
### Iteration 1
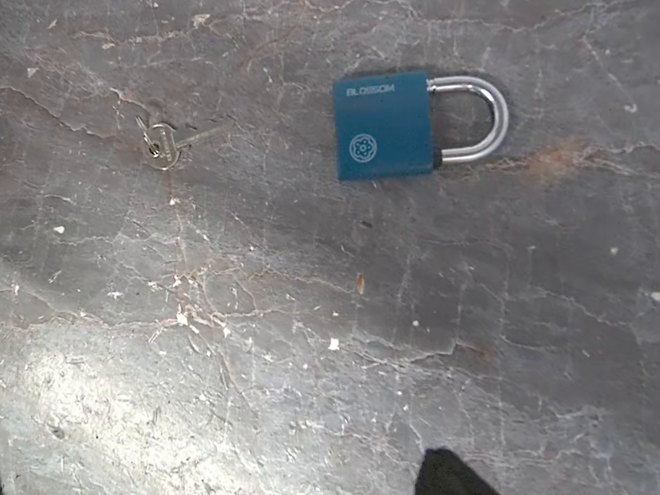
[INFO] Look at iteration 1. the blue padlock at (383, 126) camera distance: 7.5 inches
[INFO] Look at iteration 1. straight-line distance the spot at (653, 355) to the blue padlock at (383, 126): 4.7 inches

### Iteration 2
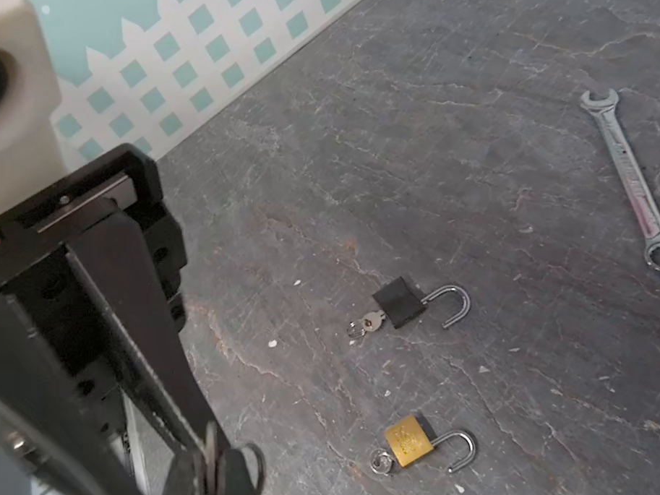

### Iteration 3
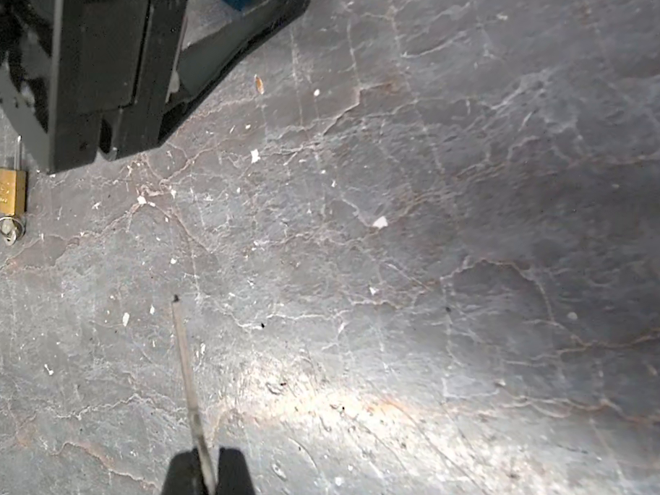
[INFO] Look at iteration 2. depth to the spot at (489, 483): 13.7 inches
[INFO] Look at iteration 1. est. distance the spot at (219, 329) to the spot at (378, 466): 3.1 inches
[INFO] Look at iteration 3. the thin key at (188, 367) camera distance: 7.8 inches
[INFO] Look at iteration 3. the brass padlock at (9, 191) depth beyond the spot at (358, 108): 3.1 inches
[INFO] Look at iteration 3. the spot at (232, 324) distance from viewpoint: 7.6 inches
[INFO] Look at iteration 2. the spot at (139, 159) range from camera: 5.9 inches
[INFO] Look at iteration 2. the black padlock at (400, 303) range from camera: 16.5 inches
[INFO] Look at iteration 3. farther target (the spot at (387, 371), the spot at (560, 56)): the spot at (387, 371)
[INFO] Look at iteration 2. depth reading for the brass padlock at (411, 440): 14.4 inches
